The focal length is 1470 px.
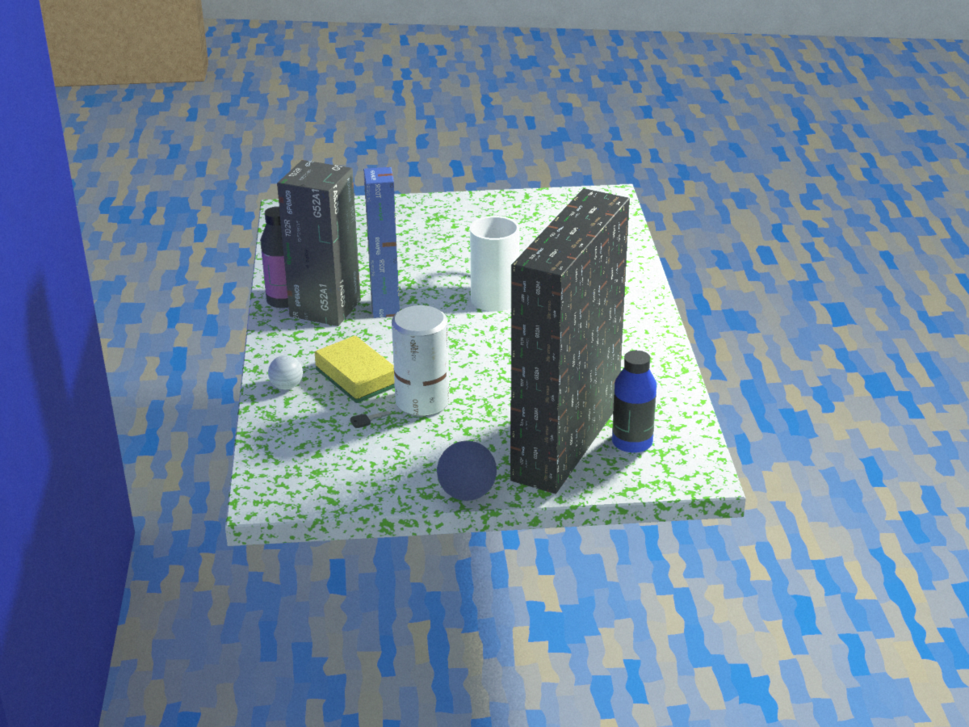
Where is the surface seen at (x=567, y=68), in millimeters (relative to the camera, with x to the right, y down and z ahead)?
(248, -884, 4392)

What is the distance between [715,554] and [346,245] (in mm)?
986

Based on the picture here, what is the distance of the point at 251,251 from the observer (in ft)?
11.367

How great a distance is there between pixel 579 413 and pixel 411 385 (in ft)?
0.714

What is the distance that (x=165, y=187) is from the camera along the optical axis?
3.748 m

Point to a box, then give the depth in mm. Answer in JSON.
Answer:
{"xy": [566, 337], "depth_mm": 1550}

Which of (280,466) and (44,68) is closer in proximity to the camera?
(280,466)

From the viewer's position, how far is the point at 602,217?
62.79 inches

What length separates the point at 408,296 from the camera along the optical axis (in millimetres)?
2013

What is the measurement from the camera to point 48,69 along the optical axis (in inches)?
83.11

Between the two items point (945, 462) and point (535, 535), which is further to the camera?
point (945, 462)

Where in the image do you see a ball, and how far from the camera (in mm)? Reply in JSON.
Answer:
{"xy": [467, 470], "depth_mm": 1597}

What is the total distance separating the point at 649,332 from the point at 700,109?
2.336 metres

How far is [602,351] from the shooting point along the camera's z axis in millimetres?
1679

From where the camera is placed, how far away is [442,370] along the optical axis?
5.742ft

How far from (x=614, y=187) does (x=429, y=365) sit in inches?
26.43

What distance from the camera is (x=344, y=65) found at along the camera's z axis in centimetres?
442.6

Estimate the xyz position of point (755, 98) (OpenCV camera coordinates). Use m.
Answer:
(0.774, -0.756, 4.190)

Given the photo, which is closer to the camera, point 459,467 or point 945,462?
point 459,467
